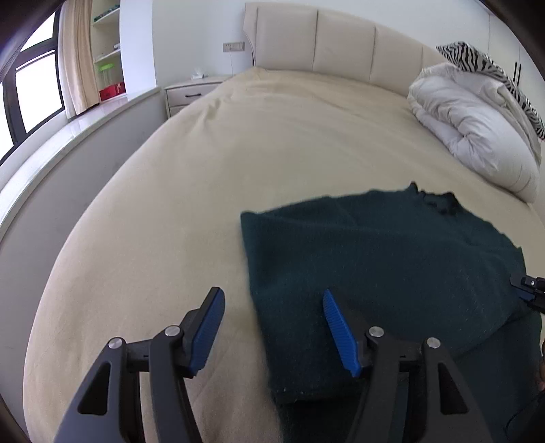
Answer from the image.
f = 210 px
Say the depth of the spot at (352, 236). I'd say 16.7cm.
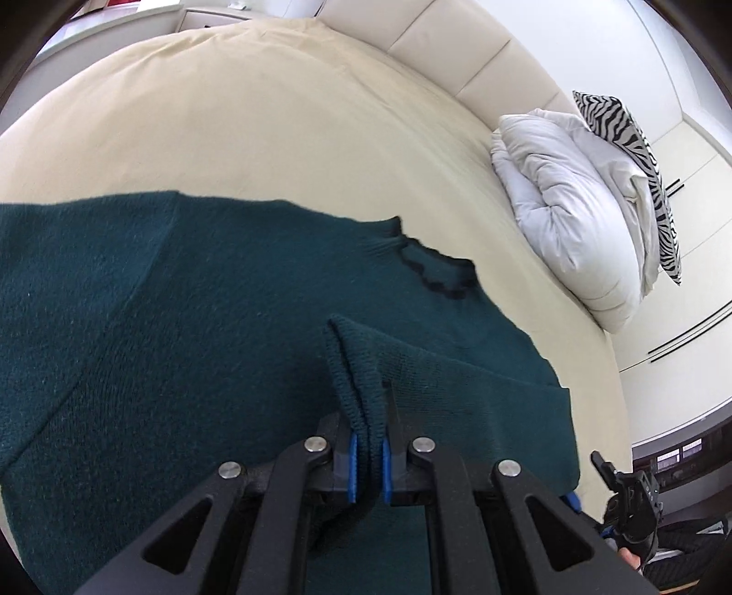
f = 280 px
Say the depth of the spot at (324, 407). I'd say 12.4cm.
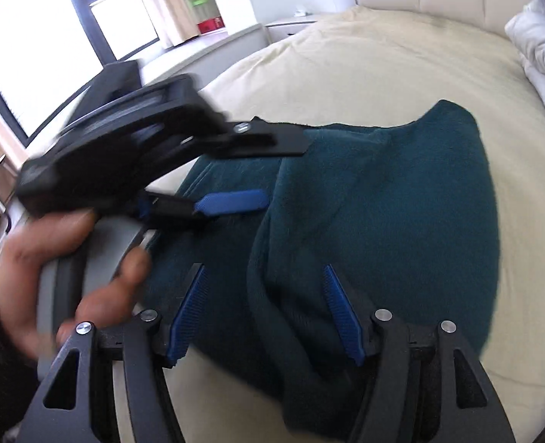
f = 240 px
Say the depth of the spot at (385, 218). I'd say 15.9cm.
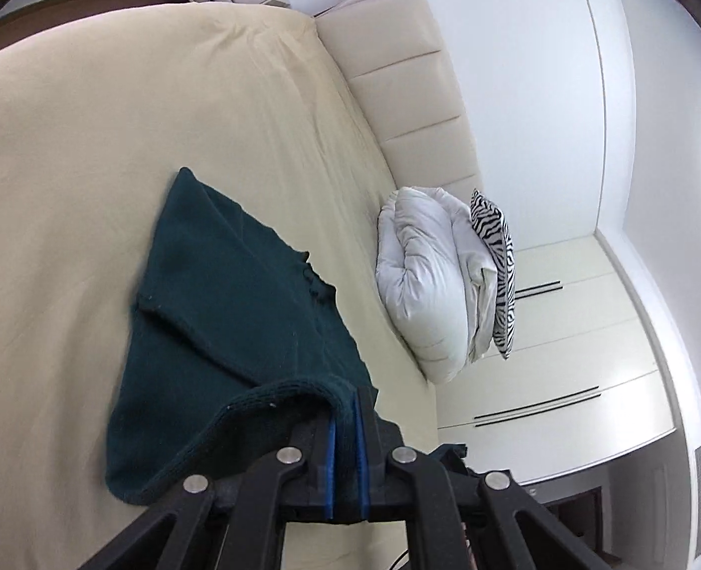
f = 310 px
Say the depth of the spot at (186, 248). I'd say 23.0cm.
